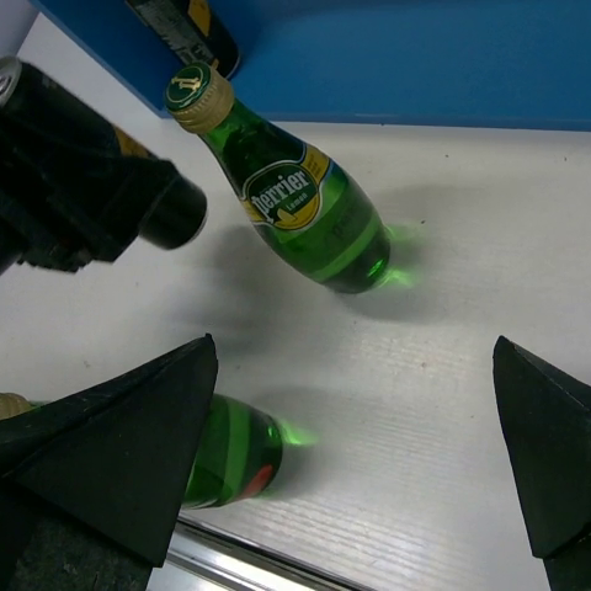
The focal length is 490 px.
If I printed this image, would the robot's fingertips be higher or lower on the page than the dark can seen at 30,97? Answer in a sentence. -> In the image, the robot's fingertips appear lower than the dark can seen at 30,97.
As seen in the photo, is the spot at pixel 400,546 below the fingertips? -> Yes.
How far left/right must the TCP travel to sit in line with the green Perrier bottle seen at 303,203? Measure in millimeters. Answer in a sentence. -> My estimate is 31 millimeters left.
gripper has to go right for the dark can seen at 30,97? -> No
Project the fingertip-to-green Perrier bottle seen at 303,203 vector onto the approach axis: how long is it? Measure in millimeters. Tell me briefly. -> 119 millimeters from the fingertips.
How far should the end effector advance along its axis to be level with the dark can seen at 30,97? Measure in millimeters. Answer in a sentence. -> The dark can seen at 30,97 is 154 millimeters ahead.
